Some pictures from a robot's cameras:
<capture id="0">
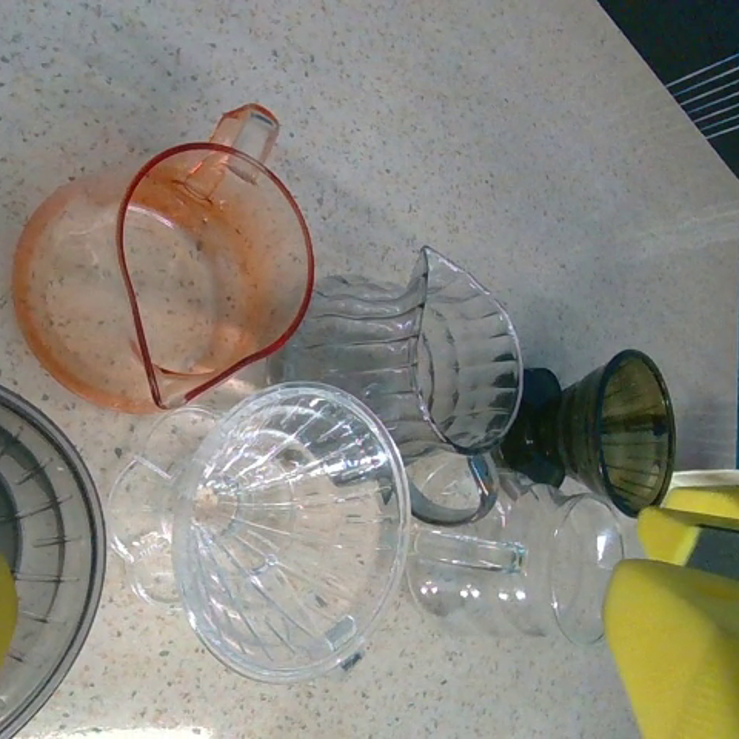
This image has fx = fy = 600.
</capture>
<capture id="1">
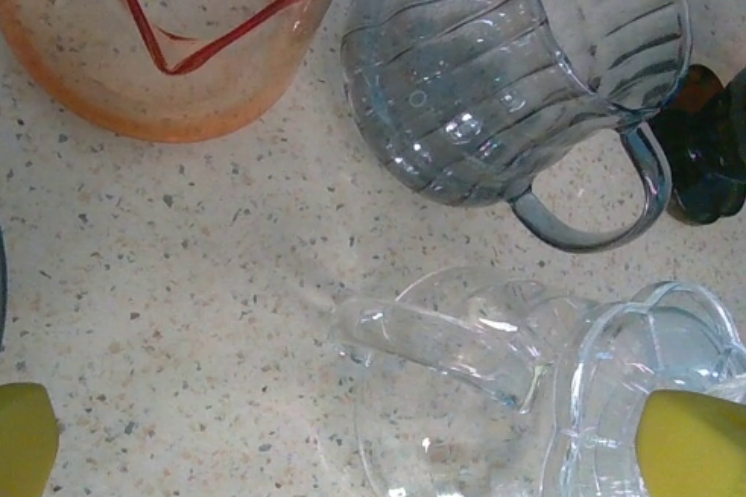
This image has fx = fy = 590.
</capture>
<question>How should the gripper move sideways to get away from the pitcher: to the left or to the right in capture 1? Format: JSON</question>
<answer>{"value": "left"}</answer>
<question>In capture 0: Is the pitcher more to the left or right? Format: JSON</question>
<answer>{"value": "left"}</answer>
